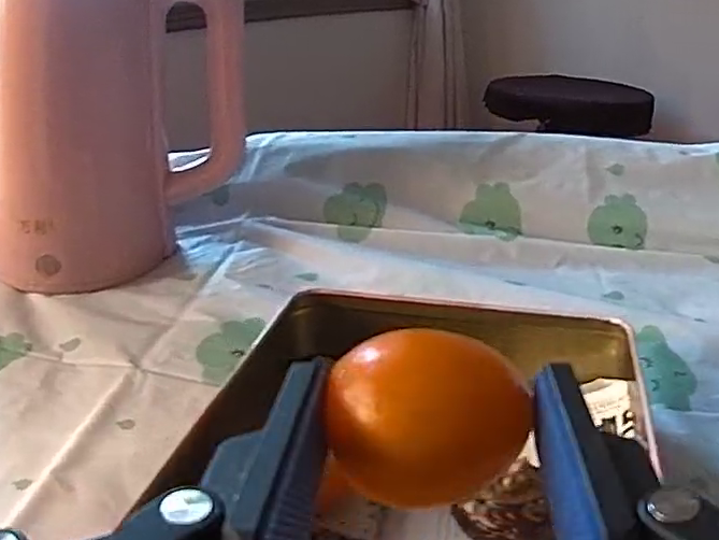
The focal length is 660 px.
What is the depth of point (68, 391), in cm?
27.2
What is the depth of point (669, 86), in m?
2.45
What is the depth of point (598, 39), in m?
2.50
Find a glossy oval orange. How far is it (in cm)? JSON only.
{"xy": [426, 416], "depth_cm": 10.4}
